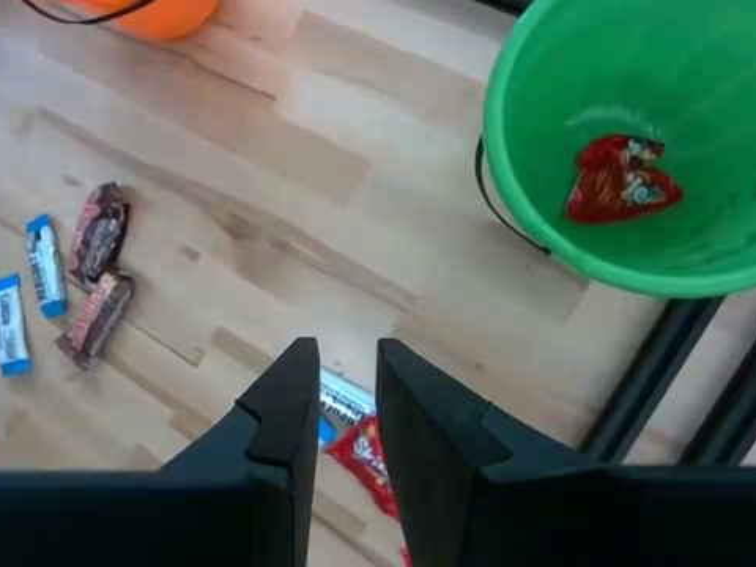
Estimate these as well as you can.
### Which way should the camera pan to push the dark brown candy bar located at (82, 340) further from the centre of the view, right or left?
right

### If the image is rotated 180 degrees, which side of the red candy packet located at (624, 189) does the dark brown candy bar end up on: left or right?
right

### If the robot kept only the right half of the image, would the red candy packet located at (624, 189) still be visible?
yes

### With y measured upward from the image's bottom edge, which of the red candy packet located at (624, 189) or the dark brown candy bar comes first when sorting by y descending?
the red candy packet

